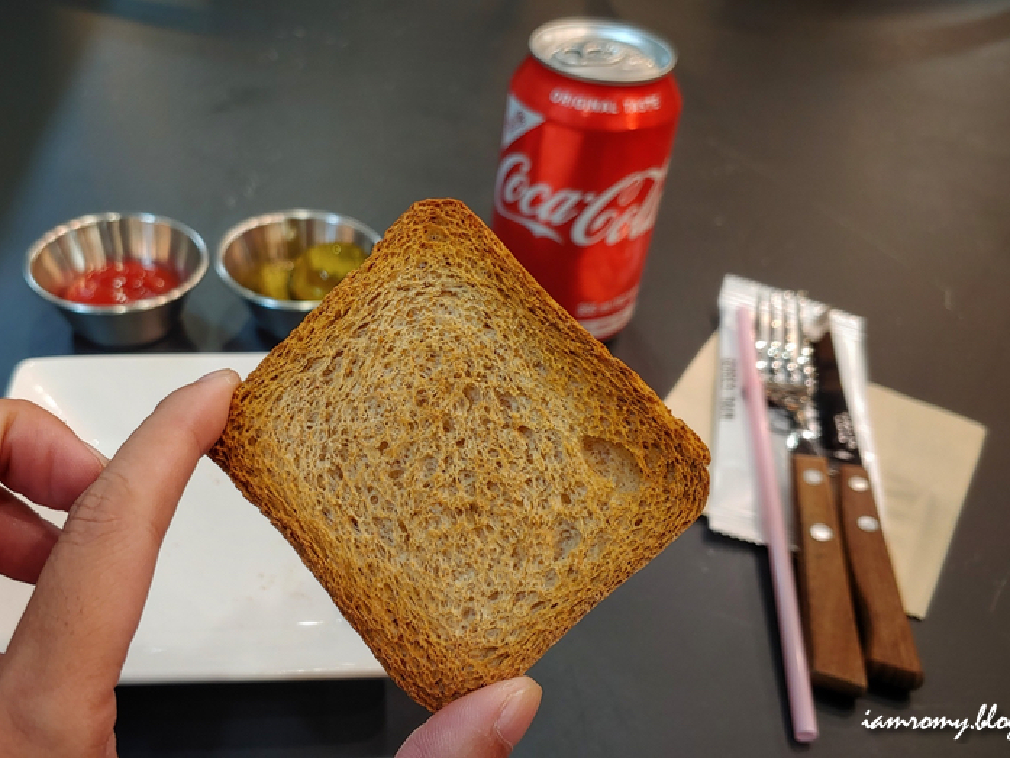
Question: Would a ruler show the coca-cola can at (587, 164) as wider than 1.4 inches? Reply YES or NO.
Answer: YES.

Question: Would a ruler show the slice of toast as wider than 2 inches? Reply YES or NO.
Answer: YES.

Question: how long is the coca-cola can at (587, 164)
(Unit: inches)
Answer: 4.8 inches.

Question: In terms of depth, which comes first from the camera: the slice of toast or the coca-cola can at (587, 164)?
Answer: The slice of toast.

